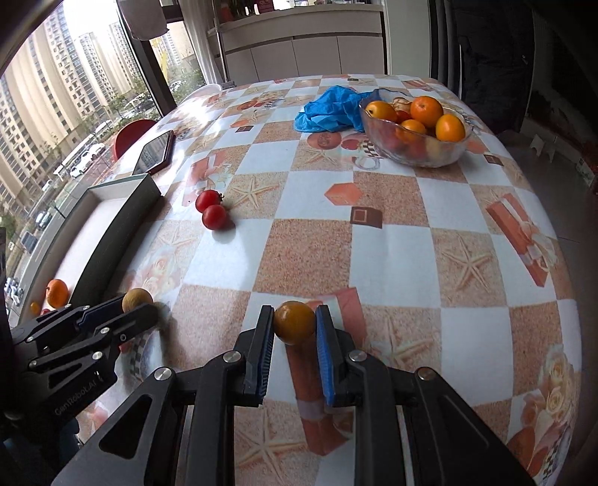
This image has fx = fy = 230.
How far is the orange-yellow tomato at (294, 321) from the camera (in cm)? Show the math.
Real span ≈ 2.3 cm
Endpoints: (294, 300), (294, 345)
Span in pixels = 345 - 300 = 45 px
Distance = focal length · real span / span in pixels = 230 · 2.3 / 45 = 11.8 cm
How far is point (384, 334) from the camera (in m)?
0.124
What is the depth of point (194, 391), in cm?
6.1
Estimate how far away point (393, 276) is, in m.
0.143
